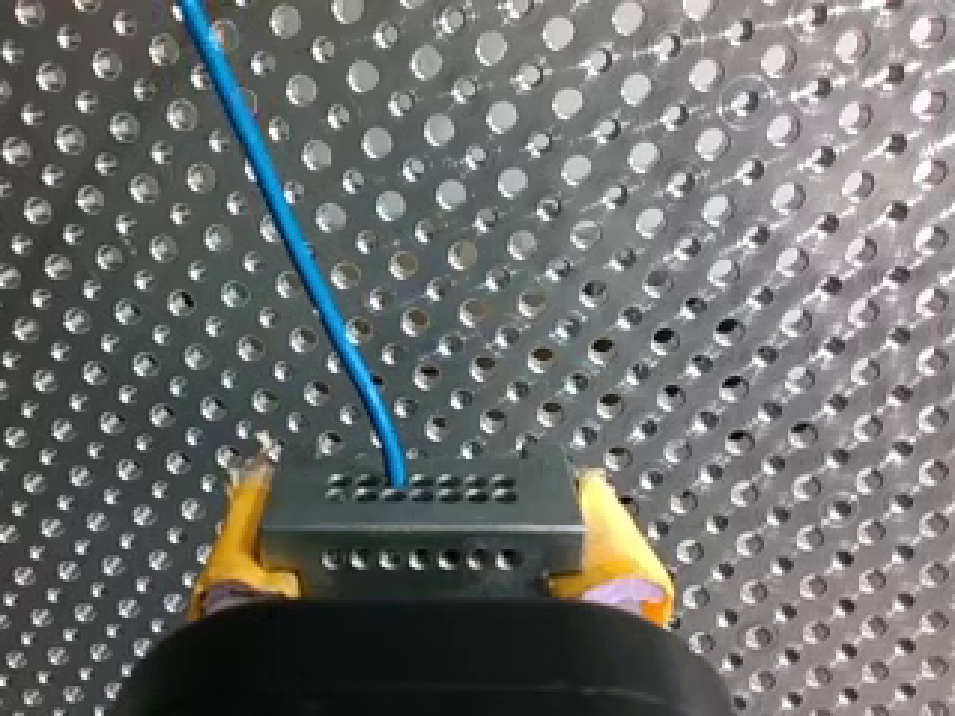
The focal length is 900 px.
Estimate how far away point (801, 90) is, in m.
0.263
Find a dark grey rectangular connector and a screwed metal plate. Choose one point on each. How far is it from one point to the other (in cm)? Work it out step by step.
Dark grey rectangular connector: pixel (467, 535), depth ≈ 11.3 cm
Screwed metal plate: pixel (664, 207), depth ≈ 28.0 cm
Gap across the image ≈ 10.3 cm
Depth gap = 28.0 - 11.3 = 16.7 cm
Straight-line distance = √(gap across the image² + depth gap²) = √(10.3² + 16.7²) = 19.6 cm
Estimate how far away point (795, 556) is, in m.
0.318
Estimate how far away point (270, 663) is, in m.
0.078
